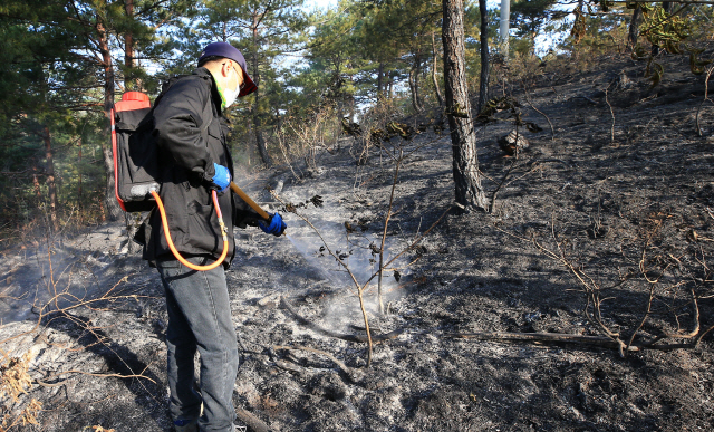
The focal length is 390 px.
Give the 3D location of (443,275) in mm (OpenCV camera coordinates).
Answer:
(831, 568, 3779)

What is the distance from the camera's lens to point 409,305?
3.42 meters

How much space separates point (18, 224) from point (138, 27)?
7529mm

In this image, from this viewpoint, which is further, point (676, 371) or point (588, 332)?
point (588, 332)

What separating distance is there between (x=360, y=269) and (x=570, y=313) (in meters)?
2.10

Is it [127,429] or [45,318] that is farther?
[45,318]

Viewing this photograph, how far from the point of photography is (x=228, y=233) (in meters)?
1.92

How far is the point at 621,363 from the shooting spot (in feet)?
7.11

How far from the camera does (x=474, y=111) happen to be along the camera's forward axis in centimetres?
1140

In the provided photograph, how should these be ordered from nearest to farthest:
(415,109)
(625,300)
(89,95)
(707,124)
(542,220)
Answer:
(625,300)
(542,220)
(707,124)
(89,95)
(415,109)

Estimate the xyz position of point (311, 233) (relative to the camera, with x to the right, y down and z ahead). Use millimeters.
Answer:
(-638, 252, 5551)

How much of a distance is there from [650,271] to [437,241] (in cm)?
201

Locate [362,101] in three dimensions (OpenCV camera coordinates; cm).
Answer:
(34, -783, 2680)

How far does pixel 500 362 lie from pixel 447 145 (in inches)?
261

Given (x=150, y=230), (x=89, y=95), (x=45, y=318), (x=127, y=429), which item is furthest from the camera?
(x=89, y=95)

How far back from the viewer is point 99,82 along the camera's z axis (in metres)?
9.42

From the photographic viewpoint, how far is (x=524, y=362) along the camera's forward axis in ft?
7.64

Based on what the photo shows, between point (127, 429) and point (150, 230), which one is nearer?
point (150, 230)

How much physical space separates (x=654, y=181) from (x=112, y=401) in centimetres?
540

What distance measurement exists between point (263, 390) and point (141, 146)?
160 cm

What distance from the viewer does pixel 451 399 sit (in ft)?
6.98

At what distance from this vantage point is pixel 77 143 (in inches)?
454

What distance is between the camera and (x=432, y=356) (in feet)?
8.38
